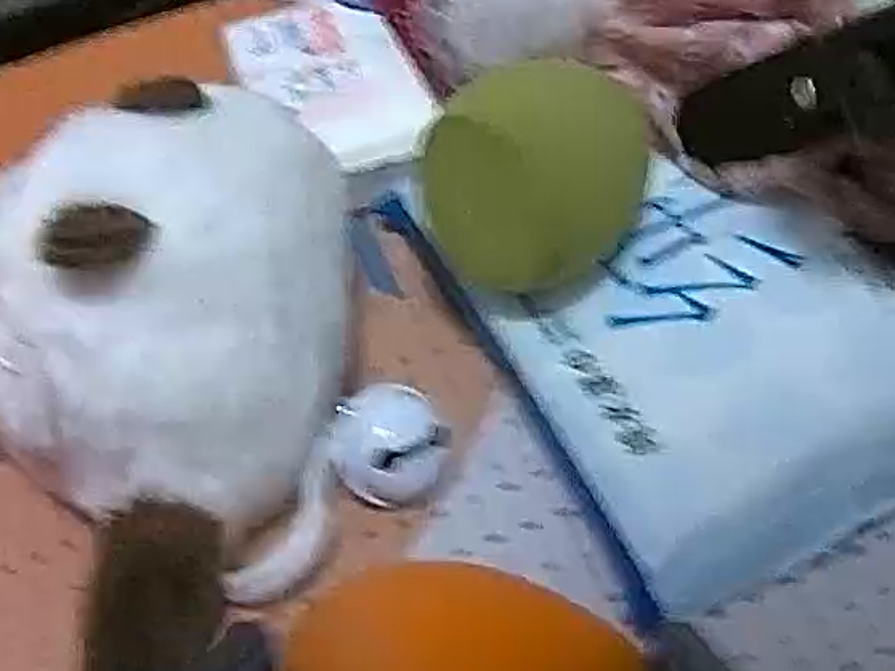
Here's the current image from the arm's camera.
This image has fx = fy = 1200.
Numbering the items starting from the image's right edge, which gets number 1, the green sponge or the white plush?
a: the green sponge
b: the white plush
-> a
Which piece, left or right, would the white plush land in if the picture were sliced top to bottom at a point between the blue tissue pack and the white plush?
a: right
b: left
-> b
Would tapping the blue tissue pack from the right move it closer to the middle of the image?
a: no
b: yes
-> b
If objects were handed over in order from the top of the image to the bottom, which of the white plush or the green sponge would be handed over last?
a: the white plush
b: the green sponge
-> a
